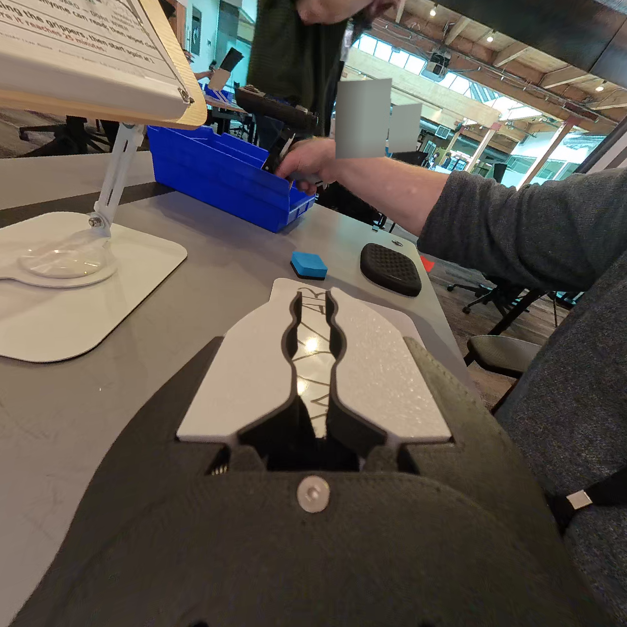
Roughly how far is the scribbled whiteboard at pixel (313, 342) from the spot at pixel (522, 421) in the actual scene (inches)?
9.2 inches
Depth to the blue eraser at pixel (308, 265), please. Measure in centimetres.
41.7 centimetres
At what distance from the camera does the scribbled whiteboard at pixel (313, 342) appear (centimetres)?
30.7 centimetres
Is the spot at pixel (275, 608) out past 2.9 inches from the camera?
no
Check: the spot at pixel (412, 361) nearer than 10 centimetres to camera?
yes
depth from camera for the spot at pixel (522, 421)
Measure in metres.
0.275 metres
